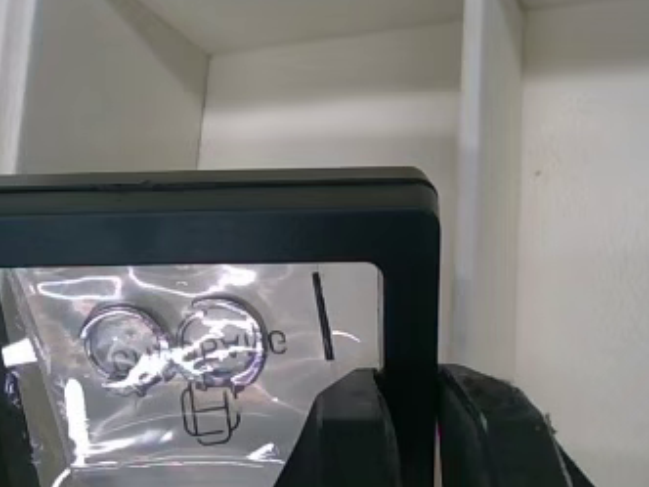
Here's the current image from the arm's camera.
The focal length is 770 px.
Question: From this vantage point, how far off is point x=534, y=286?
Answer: 154 mm

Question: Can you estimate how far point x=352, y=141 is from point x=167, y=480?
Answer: 95 mm

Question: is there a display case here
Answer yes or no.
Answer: Yes

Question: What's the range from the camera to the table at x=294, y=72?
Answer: Not found

